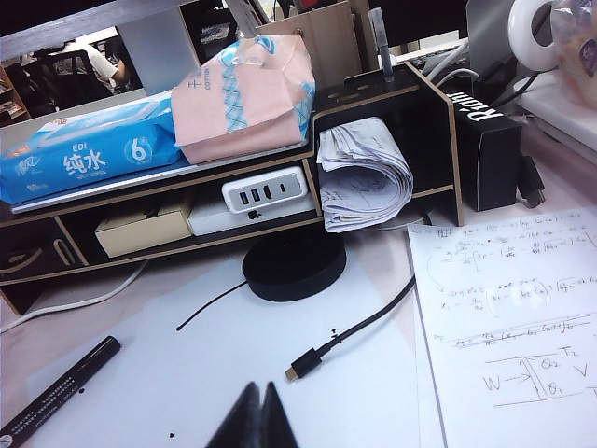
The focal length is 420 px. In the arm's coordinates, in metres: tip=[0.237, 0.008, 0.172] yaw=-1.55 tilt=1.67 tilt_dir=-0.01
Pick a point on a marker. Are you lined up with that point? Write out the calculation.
Marker: at (59, 390)
Spot straight below the gripper: below the image
Offset right in the image ~ -0.226 m
Offset up in the image ~ 0.170 m
Image right, in the arm's axes = (cos(yaw), sin(yaw)) = (cos(-1.55), sin(-1.55)) = (0.021, -1.000)
Image up, in the arm's axes = (-sin(yaw), cos(yaw)) = (1.000, 0.021)
Move = offset right * image right + offset up * image up = -0.226 * (0.021, -1.000) + 0.170 * (1.000, 0.021) = (0.165, 0.230) m
Target = tip + move = (0.237, 0.008) + (0.165, 0.230) = (0.402, 0.238) m
Length of the move = sqrt(0.165**2 + 0.230**2) = 0.283 m
Lined up (within 0.02 m)? 0.283 >= 0.02, so no
